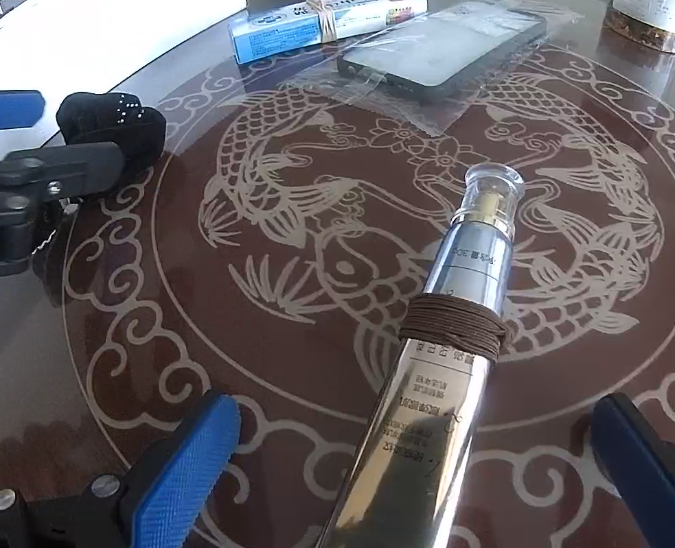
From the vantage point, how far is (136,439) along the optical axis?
118mm

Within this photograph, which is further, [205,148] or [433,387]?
[205,148]

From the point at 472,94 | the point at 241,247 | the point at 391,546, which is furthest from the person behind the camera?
the point at 472,94

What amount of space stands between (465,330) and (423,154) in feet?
0.329

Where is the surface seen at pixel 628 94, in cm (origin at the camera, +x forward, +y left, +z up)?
(19.7, -17.6, 11.4)

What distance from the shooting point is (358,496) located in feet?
0.305

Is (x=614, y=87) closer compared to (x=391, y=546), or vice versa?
(x=391, y=546)

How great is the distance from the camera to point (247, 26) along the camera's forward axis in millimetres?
250

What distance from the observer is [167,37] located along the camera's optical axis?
30.5 centimetres

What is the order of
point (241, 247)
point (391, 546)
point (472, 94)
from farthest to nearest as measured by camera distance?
point (472, 94), point (241, 247), point (391, 546)

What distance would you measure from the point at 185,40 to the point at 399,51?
0.715ft

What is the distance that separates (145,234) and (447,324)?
0.447 feet

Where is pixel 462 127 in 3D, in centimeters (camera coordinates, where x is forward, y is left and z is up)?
(18.8, -5.9, 7.2)

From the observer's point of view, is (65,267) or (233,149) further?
(233,149)

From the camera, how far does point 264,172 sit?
186 mm

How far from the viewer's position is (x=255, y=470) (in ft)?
0.357

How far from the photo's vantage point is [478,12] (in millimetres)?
259

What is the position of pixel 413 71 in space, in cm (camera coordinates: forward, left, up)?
(20.6, -3.8, 11.0)

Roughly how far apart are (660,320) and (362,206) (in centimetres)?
12.0

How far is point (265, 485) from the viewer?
106mm

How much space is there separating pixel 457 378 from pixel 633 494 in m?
0.054

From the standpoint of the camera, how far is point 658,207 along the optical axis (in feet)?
0.466
